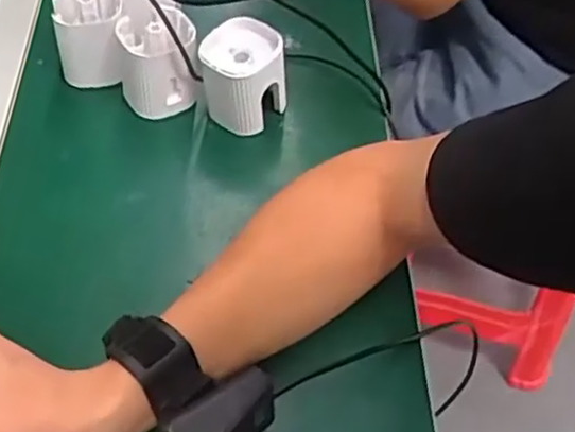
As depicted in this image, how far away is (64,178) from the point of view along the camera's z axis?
20.45 inches

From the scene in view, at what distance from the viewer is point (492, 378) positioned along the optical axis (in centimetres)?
130.3

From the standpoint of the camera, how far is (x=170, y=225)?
51.4 cm

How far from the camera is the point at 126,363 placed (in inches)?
14.09

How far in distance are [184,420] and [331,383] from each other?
0.11m

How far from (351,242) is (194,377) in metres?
0.12

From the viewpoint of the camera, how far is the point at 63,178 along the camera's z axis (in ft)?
1.70

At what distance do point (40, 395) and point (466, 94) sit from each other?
0.63 m

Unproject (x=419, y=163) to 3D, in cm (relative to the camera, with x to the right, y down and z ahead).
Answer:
(7.1, -2.8, 42.4)

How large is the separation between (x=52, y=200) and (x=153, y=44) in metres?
0.14

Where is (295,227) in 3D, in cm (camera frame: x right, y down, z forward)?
(0.3, 0.7, 42.6)

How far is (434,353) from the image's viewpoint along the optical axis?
130.5 cm

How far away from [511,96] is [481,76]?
1.67 inches

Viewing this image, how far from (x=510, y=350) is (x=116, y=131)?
899 mm

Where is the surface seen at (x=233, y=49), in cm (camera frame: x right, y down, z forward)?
(-4.2, -12.2, 54.7)

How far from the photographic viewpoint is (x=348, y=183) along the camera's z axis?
1.421ft

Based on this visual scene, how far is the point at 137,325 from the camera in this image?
1.232 ft

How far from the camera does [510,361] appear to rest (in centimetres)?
127.1
